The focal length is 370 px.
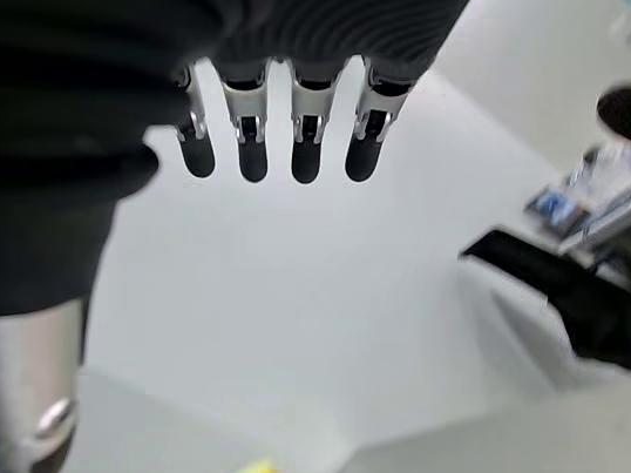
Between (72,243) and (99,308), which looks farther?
(99,308)

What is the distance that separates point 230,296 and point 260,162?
0.496 m

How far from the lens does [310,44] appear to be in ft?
0.262

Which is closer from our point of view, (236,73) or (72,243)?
(72,243)

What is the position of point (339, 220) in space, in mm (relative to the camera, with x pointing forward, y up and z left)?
(896, 39, -56)

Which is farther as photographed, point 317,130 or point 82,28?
point 317,130

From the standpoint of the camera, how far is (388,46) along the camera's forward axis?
0.276 feet

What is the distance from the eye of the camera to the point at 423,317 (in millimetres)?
877

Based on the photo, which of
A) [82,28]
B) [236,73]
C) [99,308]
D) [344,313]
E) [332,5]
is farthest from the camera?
[344,313]

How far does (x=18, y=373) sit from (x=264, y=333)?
0.609 m

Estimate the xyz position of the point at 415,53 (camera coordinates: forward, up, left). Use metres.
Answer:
(0.088, 0.041, -0.022)

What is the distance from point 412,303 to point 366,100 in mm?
796

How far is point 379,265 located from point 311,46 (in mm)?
829

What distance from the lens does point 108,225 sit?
64 mm

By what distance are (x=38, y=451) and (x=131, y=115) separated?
0.069m

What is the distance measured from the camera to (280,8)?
0.230 ft

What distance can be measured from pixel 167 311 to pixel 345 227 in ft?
1.533

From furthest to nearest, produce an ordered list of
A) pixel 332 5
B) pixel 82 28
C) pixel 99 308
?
pixel 99 308, pixel 332 5, pixel 82 28

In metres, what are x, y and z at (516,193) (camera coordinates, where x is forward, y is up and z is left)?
(1.393, 0.152, -0.702)

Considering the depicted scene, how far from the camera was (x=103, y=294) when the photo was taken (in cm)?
53.4

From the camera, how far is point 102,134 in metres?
0.055

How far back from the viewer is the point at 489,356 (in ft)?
3.020

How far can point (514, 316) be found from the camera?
3.379ft
